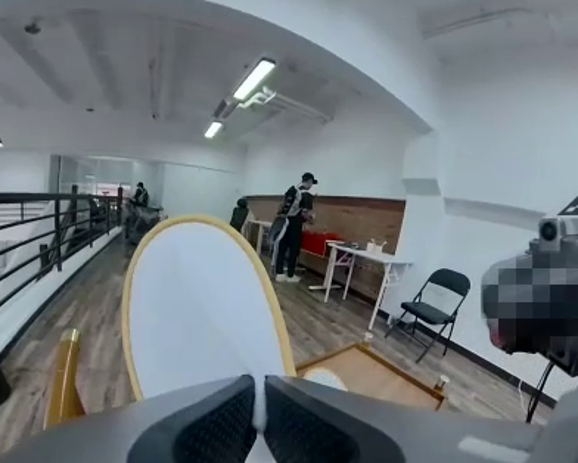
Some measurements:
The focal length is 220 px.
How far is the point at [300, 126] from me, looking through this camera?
178 in
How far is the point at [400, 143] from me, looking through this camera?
107 in
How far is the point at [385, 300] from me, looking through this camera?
99 in
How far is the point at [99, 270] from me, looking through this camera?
89 in
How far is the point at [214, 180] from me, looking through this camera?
233 in
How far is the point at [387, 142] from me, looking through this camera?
113 in
